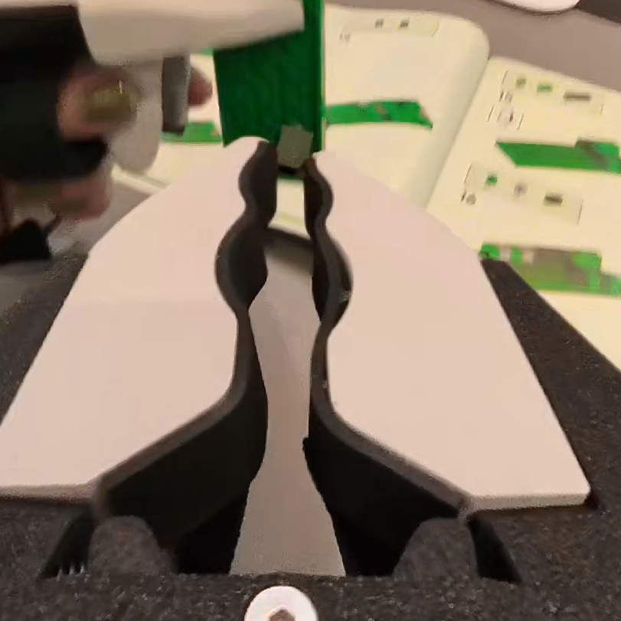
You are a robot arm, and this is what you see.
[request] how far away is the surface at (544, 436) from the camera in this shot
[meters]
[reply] about 0.073 meters
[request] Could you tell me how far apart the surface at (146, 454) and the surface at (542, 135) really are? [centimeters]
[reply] about 30.0 centimeters
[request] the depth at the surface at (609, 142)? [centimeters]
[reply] about 31.5 centimeters
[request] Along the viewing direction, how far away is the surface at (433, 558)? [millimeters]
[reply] about 63 millimeters
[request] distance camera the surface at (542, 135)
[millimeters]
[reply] about 313 millimeters
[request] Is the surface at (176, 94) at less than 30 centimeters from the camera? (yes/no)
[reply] yes
